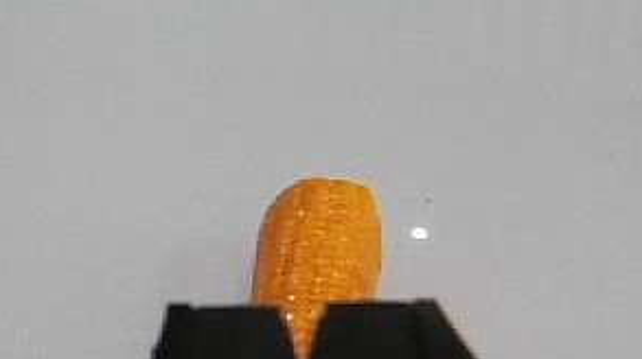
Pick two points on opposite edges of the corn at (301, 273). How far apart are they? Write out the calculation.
True span ≈ 4.0 cm
Opposite edges: (255, 267), (376, 283)
Span in pixels = √((376 - 255)² + (283 - 267)²) = 122 px
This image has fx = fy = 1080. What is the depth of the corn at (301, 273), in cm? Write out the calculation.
Depth = focal length · true span / span in pixels = 1080 · 4.0 / 122 = 35.4 cm
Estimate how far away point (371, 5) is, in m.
0.64
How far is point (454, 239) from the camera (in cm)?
43.1
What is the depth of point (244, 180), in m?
0.47
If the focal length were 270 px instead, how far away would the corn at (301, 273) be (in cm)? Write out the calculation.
Depth = focal length · true span / span in pixels = 270 · 4.0 / 122 = 8.9 cm
